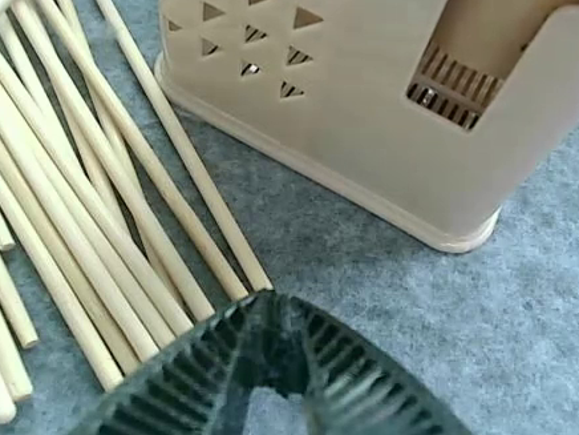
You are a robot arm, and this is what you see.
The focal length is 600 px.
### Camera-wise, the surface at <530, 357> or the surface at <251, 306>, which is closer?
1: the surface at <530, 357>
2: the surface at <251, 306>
2

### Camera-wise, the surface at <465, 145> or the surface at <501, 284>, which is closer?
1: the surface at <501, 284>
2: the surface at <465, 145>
2

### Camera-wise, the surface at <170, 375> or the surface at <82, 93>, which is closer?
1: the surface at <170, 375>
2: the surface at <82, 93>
1

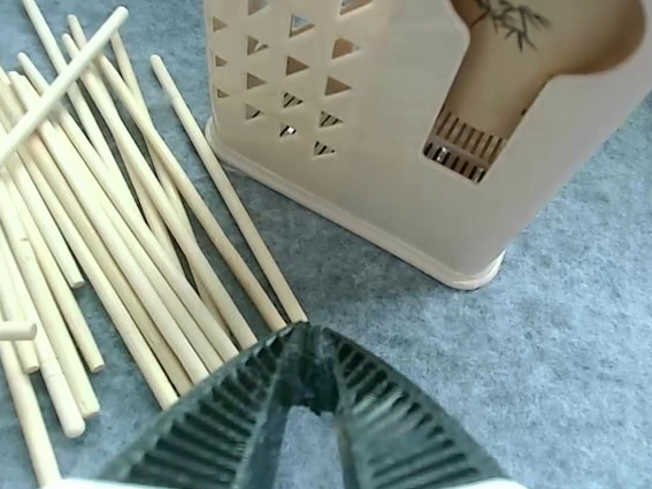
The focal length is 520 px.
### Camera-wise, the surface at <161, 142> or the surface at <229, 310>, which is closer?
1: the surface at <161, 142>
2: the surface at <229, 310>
2

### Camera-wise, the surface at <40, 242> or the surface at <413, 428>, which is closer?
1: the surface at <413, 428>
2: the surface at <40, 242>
1

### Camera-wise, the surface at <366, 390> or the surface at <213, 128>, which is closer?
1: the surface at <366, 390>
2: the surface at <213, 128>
1

